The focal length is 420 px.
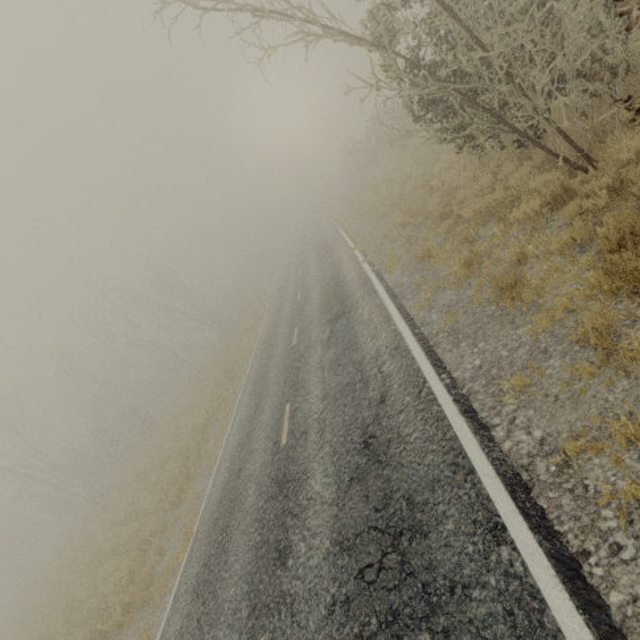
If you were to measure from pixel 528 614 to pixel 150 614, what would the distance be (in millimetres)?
9347

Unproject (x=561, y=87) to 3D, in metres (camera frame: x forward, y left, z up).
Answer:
(9.53, -5.39, 5.22)

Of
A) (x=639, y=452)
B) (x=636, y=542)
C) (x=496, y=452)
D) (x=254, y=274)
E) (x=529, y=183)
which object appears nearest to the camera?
(x=636, y=542)

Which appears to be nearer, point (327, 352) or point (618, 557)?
point (618, 557)

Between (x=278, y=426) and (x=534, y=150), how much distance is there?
8802 millimetres

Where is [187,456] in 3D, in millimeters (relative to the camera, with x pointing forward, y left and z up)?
(16242, 5131, -5213)

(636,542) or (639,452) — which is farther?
(639,452)

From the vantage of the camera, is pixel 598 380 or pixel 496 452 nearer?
pixel 598 380

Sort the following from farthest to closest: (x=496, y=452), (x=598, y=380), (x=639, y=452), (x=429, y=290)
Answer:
(x=429, y=290)
(x=496, y=452)
(x=598, y=380)
(x=639, y=452)

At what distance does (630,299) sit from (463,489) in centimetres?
278

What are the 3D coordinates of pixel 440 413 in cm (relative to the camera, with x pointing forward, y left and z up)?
(597, -165, -127)

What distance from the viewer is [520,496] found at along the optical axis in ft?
13.9

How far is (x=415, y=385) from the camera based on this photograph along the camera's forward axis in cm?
695

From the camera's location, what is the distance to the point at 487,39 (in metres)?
6.26

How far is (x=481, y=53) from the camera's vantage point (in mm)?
6588

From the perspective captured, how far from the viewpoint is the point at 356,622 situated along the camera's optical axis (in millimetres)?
4578

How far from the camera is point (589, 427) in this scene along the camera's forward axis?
14.0ft

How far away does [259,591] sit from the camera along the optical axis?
20.7ft

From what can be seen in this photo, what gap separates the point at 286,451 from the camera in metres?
9.04

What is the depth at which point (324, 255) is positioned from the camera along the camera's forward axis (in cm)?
2377

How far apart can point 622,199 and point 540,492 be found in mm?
4638
